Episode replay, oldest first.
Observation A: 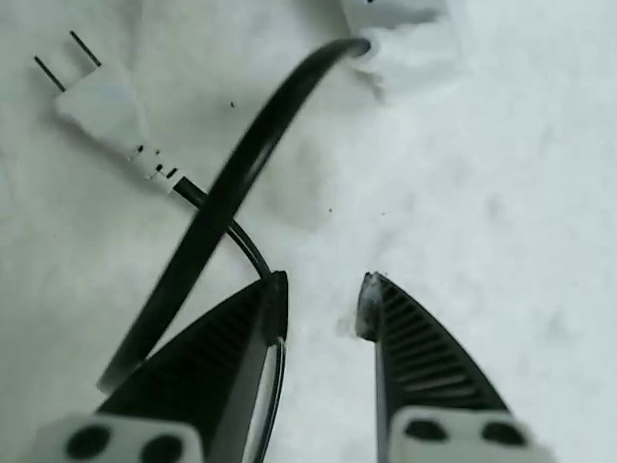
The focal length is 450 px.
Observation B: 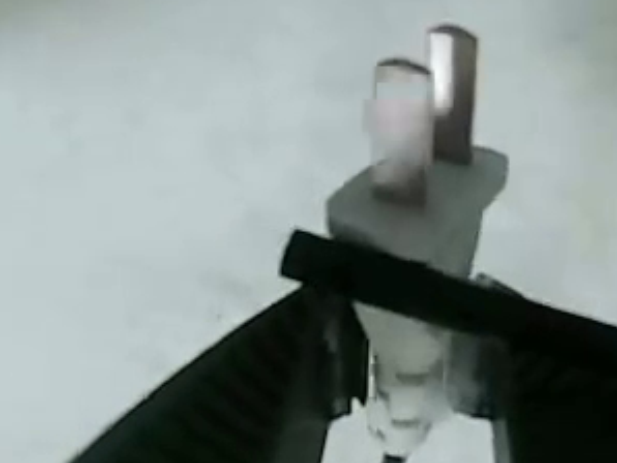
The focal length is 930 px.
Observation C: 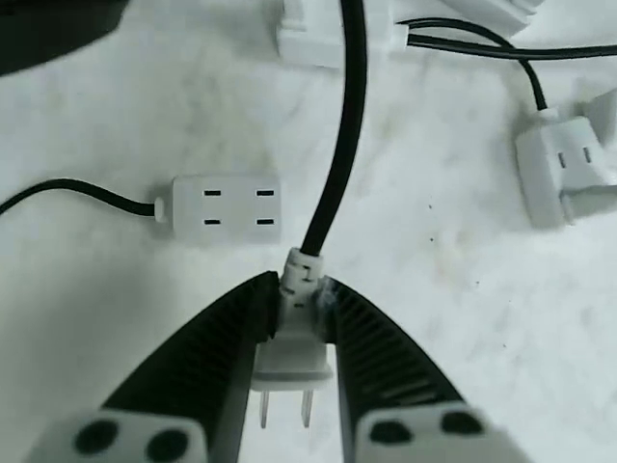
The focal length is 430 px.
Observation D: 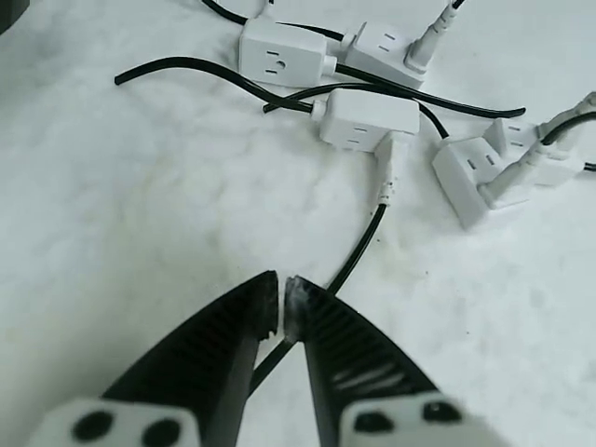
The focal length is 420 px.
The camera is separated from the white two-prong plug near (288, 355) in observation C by 12.8 cm.
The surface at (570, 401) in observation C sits 19.9 cm from the camera.
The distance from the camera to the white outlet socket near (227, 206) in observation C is 17.6 cm.
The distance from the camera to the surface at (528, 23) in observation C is 19.3 cm.
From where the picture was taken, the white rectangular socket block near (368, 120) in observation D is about 21.1 cm away.
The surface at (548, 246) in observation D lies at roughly 22.3 cm from the camera.
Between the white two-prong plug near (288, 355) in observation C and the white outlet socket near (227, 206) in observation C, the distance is 7.3 cm.
